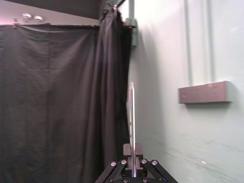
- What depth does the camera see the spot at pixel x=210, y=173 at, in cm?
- About 68.6 centimeters.
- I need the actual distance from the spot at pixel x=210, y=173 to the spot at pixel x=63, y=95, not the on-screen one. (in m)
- I'd say 1.112 meters.
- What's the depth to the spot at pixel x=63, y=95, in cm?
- Somewhere near 124.1 centimeters.
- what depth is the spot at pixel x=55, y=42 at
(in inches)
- That's 50.5 inches.
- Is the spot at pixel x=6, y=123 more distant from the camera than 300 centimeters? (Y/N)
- N
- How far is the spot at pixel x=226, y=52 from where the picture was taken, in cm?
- Approximately 63.5 centimeters.
